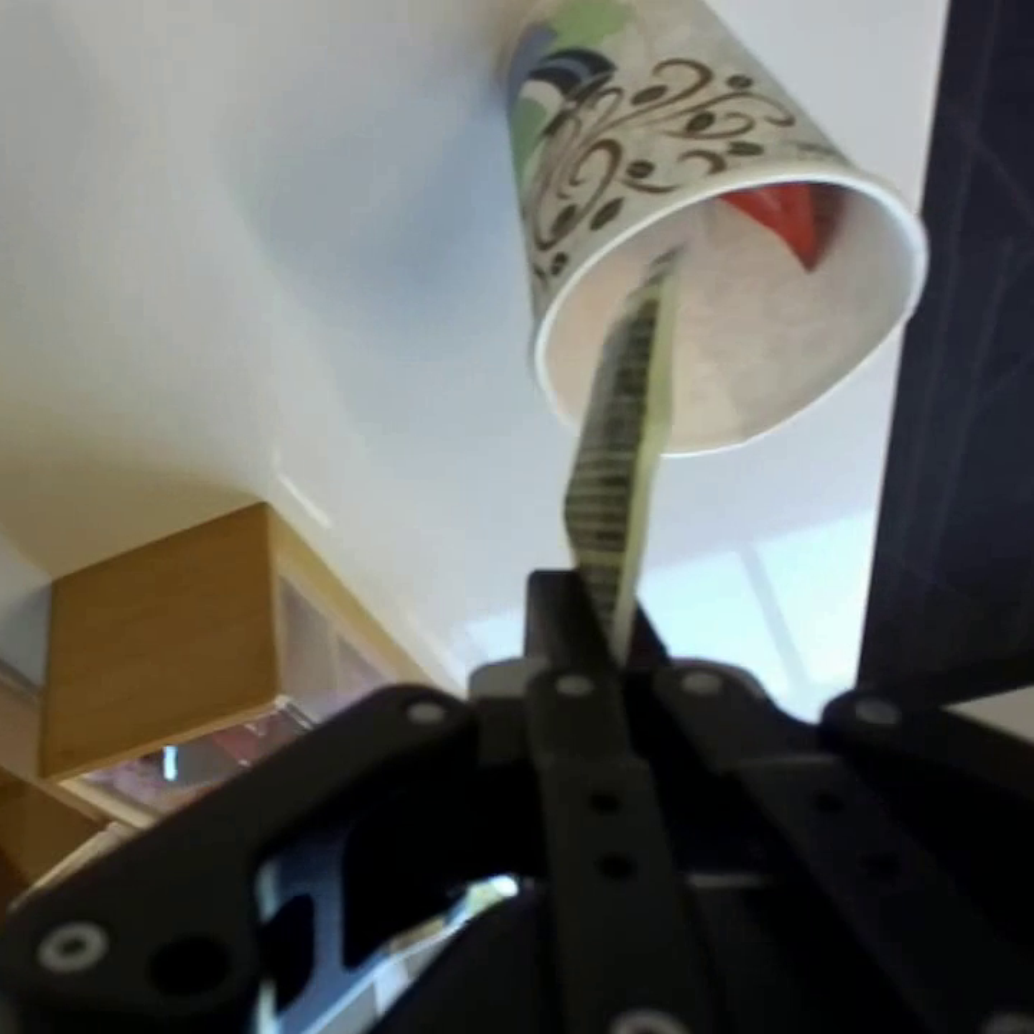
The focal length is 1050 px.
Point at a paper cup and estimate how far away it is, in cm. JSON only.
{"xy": [674, 144], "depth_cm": 22.2}
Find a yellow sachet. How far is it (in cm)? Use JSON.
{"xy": [625, 445], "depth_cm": 14.6}
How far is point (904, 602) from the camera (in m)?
2.402
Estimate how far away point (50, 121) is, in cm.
29.7
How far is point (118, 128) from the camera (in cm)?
30.2
